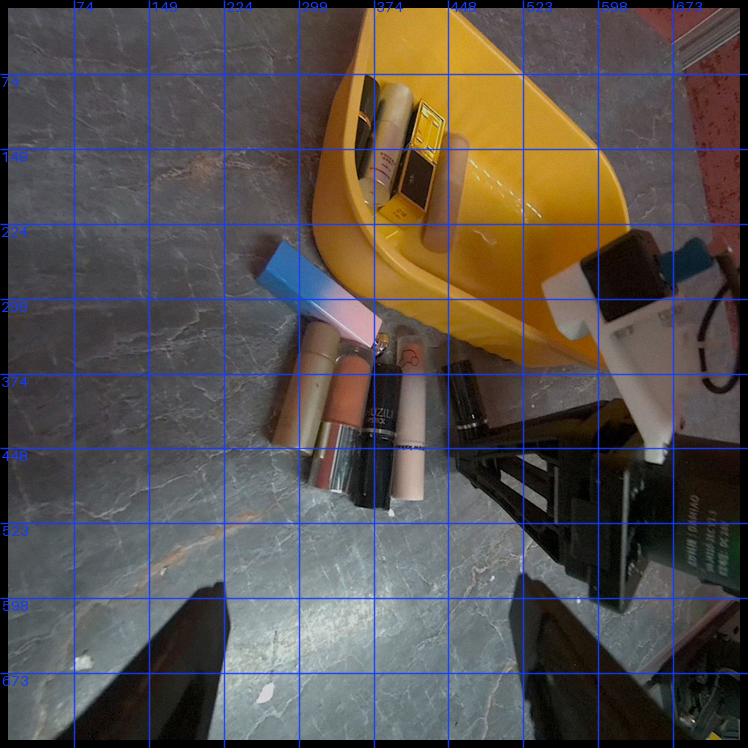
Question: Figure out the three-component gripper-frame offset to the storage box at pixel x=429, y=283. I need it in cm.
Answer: 2.9 to the right, then 3.4 up, then 13.3 forward

